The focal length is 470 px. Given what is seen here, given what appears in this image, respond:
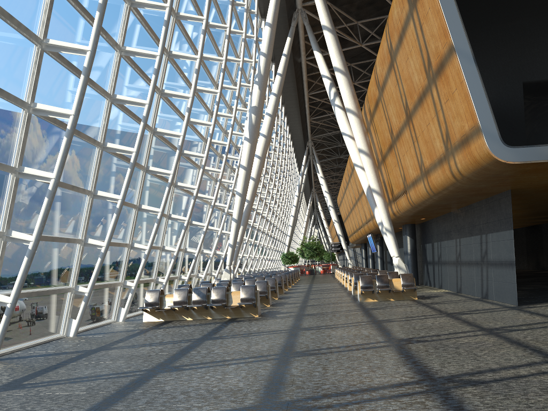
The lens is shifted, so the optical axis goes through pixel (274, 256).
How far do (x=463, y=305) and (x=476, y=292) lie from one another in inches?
112

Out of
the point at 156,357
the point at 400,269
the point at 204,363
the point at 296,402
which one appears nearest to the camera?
the point at 296,402

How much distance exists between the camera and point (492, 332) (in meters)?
8.43

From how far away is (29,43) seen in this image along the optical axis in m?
7.88

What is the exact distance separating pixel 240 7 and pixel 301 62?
11.9 metres

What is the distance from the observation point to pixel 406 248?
918 inches

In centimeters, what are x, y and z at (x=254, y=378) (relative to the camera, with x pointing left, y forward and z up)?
(24, 590, -152)

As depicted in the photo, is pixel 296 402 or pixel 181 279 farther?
pixel 181 279

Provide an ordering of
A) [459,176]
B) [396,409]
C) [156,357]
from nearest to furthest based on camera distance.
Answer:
[396,409], [156,357], [459,176]

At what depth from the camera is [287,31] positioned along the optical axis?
25.8 meters

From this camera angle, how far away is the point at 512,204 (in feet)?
52.6

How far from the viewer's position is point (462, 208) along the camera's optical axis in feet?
53.9

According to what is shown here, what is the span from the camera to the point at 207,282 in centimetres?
1928

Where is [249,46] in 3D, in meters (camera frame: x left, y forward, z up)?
(1.22, 23.14, 10.30)

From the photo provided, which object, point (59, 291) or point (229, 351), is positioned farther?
point (59, 291)

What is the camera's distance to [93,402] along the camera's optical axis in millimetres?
5181

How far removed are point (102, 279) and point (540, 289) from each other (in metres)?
15.0

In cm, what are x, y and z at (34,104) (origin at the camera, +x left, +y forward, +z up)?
(411, 811, 262)

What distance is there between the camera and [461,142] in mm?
9921

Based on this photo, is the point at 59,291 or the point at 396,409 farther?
the point at 59,291

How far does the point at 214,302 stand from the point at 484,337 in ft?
23.8

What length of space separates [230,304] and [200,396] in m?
7.87

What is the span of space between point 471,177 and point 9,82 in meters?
9.18
